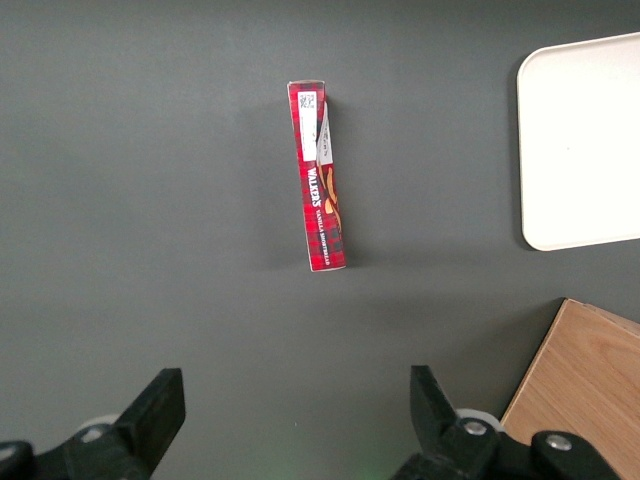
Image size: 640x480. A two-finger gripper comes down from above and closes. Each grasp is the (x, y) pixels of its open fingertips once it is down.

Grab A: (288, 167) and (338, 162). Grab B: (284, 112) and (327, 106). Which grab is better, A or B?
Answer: A

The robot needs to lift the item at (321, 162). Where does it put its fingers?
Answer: [[293, 182], [335, 177]]

